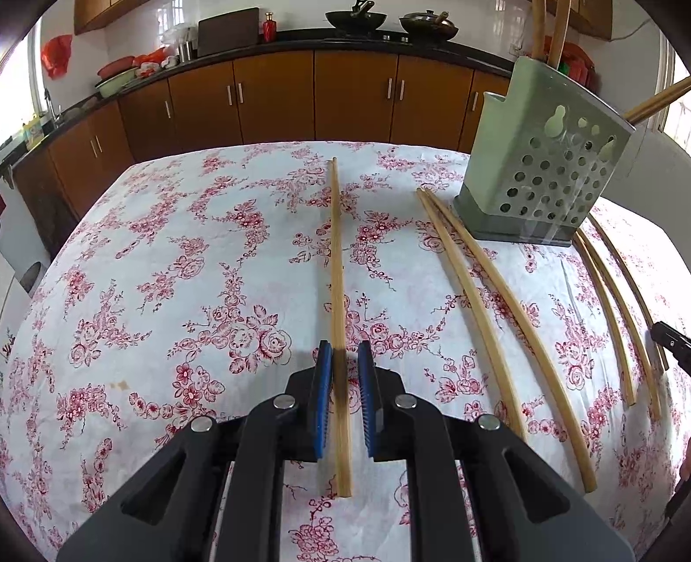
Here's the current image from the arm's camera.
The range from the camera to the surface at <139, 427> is 9.4 cm.
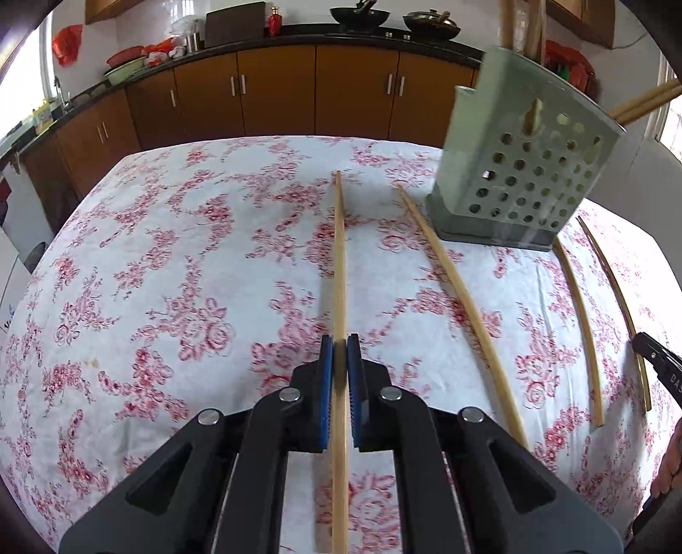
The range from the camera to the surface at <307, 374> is 8.9 cm.
